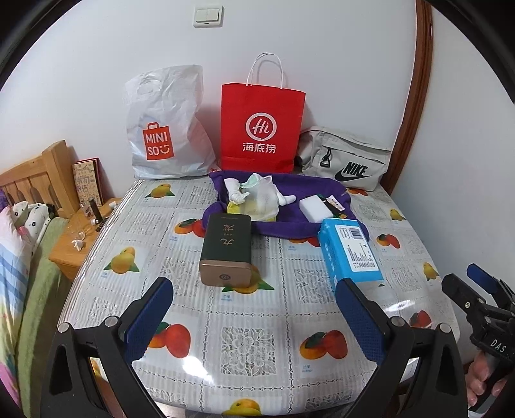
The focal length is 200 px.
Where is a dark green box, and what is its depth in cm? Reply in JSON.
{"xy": [227, 244], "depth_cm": 31.2}
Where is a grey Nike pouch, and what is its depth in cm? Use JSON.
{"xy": [344, 161], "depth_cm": 55.8}
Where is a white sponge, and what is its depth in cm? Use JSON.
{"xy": [314, 209], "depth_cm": 44.6}
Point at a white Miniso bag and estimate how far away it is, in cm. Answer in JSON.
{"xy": [167, 135], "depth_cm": 42.5}
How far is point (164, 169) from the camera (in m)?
0.503
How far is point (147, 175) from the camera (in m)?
0.523
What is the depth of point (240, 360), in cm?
23.0
